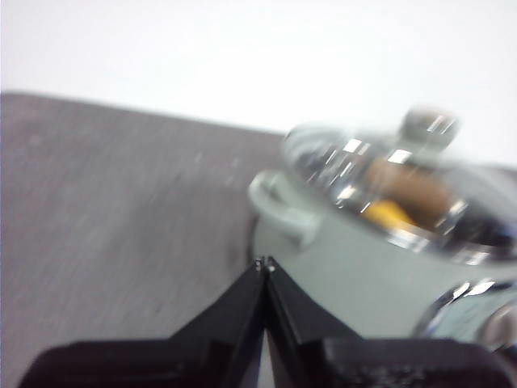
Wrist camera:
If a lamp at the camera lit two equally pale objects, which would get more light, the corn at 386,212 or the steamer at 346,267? the steamer
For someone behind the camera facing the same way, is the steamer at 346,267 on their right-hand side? yes
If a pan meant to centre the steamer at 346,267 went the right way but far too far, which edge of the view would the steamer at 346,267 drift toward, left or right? left
